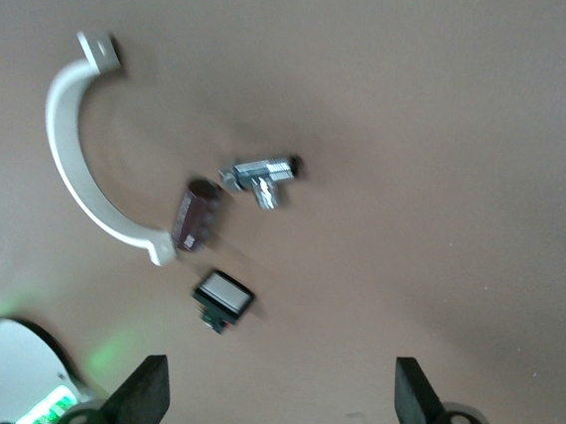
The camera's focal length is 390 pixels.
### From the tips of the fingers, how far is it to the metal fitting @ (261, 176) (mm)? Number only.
161

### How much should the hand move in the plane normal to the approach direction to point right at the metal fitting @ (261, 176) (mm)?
left 23 and up 93

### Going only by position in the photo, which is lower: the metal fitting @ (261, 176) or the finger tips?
the finger tips

